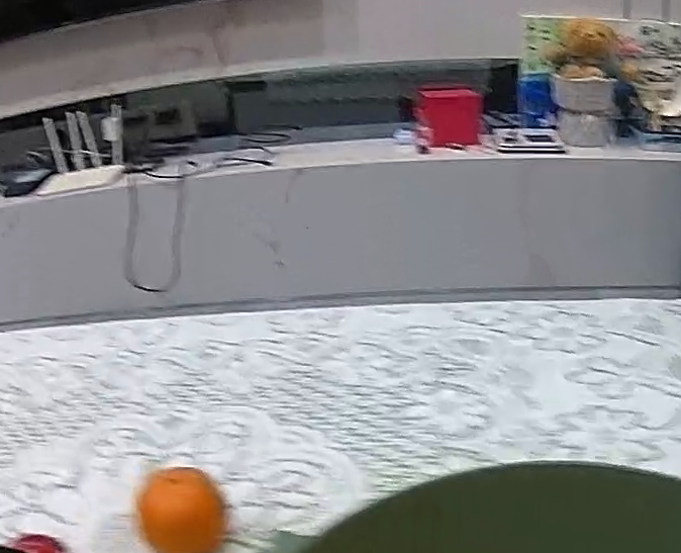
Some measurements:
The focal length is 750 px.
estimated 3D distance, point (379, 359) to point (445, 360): 45mm
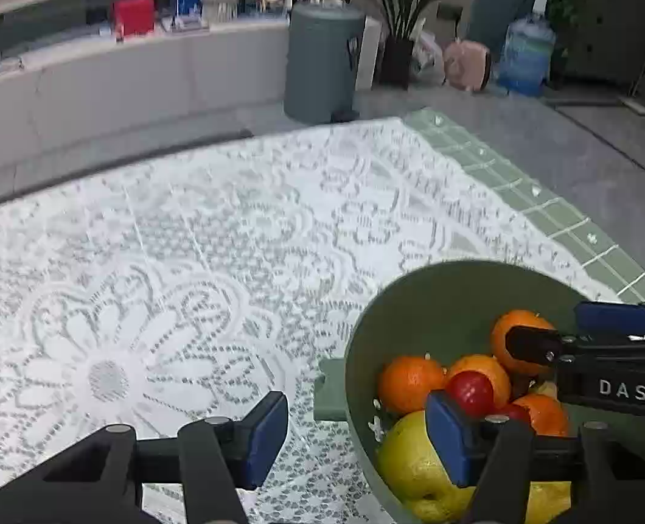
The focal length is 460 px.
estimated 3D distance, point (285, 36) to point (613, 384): 1590mm
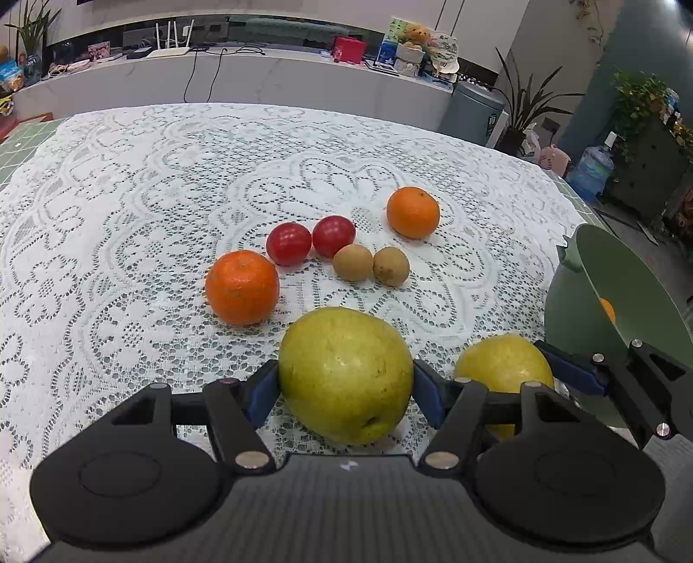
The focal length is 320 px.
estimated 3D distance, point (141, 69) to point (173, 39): 240mm
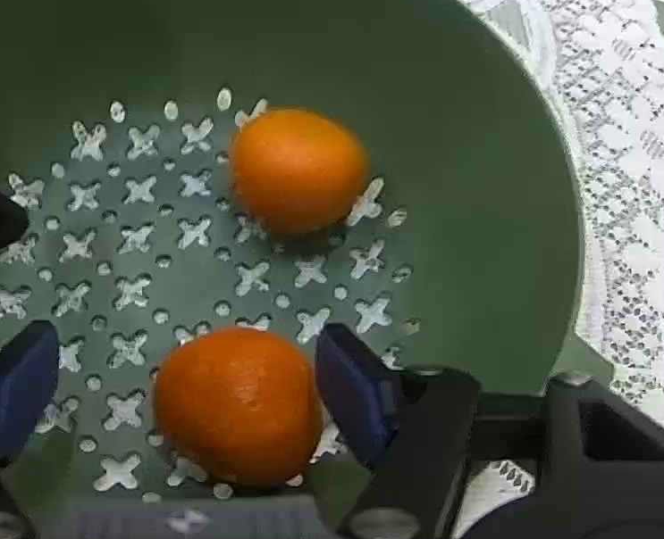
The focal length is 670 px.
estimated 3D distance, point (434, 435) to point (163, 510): 38mm
